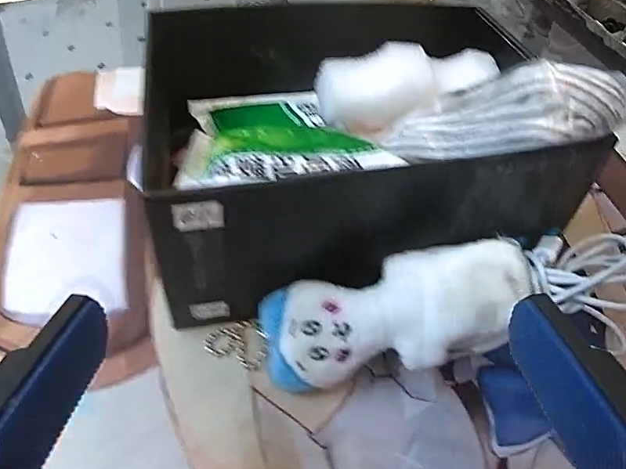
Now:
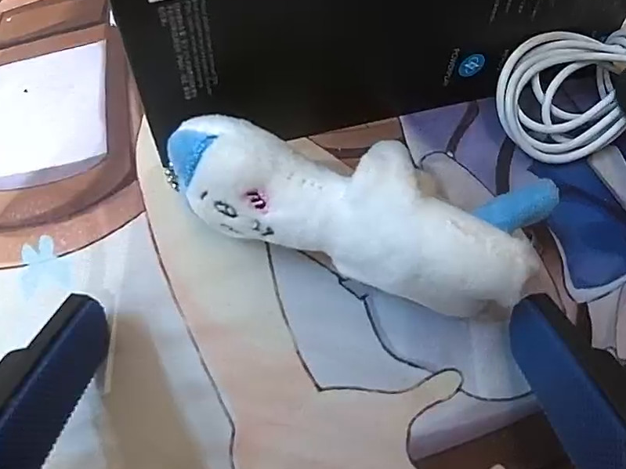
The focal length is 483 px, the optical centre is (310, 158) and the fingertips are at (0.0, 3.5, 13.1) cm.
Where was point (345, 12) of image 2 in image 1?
[330, 238]
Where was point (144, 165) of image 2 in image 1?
[157, 323]
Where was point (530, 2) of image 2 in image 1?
[487, 216]
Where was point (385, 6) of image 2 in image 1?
[362, 232]
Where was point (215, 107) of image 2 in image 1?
[220, 295]
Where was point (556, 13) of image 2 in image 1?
[511, 217]
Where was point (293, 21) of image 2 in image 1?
[288, 244]
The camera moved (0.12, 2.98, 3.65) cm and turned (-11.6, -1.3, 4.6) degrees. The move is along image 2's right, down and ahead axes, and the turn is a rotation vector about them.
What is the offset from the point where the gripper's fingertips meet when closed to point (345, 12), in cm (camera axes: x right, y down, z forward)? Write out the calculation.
In image 1: (330, 238)
Lens distortion: small
Without the rotation = (330, 238) rotated by (11.6, 1.3, -4.6) degrees = (343, 137)
Shift in y = 137 - 12 = 125 px
Pixels from centre = 137 - 158 = -21 px
Depth = (focal length * move down - pixels from centre * move ahead) / shift = (483 * 2.98 - (-21) * 3.65) / 125 = (1439.34 - (-76.65)) / 125 = 1515.99 / 125 = 12.1 cm
Right of the camera = (x - centre x) * depth / focal length = (345 - 310) * 12.1 / 483 = 0.9 cm
Down from the camera = (y - centre y) * depth / focal length = (12 - 158) * 12.1 / 483 = -3.7 cm
Offset = (right, down, depth) - fingertips = (0.9, -3.7, 12.1) - (0.0, 3.5, 13.1) = (0.9, -7.2, -1.0) cm
Would closing now pinch that exact spot? no
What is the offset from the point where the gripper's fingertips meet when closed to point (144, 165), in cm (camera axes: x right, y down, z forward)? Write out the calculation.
In image 1: (157, 323)
Lens distortion: too large to triangulate
Depth by eye: about 14.4 cm
Right of the camera: about -5.2 cm
Down from the camera: about 0.2 cm
Offset = (right, down, depth) - fingertips = (-5.2, 0.2, 14.4) - (0.0, 3.5, 13.1) = (-5.2, -3.3, 1.3) cm
Would closing now pinch that exact spot? no
